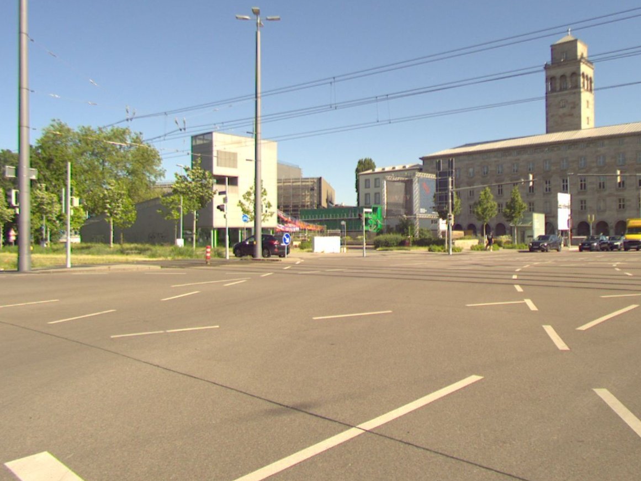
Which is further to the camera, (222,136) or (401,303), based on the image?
(222,136)

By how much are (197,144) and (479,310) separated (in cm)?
6154

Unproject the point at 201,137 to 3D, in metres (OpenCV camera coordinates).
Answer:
(-14.01, -11.88, 66.68)

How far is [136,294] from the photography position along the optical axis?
13.6 metres

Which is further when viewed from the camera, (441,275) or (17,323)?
(441,275)

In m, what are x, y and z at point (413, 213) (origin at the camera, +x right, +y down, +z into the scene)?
(12.13, -3.32, 70.62)

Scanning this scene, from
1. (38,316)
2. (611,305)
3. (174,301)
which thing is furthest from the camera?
(174,301)

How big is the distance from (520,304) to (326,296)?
4137 mm

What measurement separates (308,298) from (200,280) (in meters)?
6.25

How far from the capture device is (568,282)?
545 inches

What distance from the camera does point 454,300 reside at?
10829 mm

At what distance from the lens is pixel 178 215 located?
60.3 m

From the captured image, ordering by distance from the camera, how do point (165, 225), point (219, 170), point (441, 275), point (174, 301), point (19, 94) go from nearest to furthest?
point (174, 301)
point (441, 275)
point (19, 94)
point (219, 170)
point (165, 225)

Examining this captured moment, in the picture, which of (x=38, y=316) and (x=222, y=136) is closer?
(x=38, y=316)

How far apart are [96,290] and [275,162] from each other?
57.6m

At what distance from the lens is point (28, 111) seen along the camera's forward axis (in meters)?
23.9

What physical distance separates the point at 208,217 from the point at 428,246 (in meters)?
25.8

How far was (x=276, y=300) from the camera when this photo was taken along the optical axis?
1159cm

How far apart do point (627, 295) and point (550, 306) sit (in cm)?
223

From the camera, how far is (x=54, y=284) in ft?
56.2

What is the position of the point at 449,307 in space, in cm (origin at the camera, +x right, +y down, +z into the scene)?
(233, 118, 982)

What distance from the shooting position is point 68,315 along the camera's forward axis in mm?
10337

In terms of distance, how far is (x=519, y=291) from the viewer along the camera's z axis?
39.1 ft
